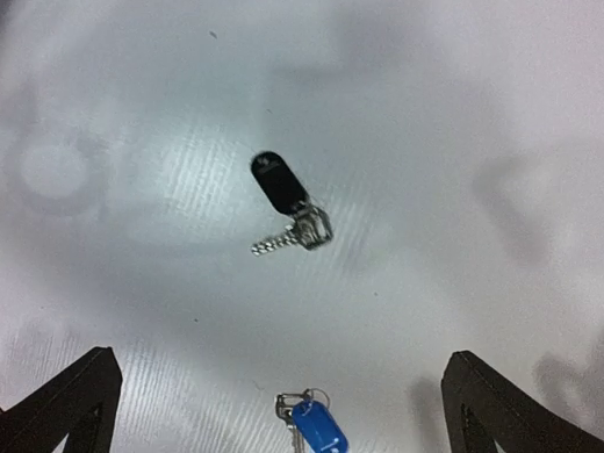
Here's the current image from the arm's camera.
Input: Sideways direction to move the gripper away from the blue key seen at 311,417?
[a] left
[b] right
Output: [a] left
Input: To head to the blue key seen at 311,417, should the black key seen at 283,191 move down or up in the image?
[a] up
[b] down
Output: [b] down
